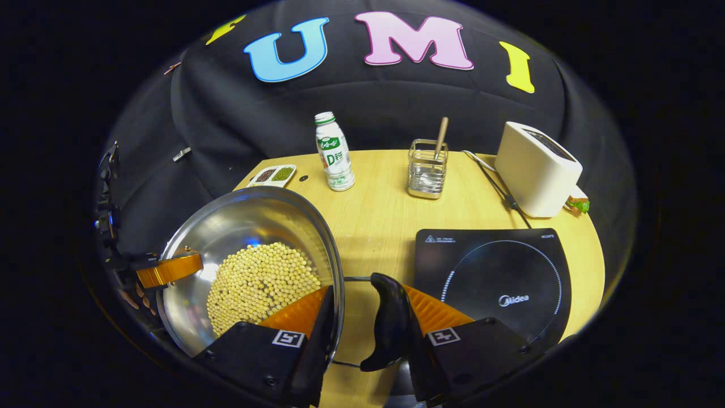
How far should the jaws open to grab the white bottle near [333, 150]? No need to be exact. 6 centimeters
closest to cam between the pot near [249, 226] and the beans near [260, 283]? the beans
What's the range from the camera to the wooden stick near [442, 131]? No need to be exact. 35 centimeters
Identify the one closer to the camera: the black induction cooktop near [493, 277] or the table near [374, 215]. the black induction cooktop
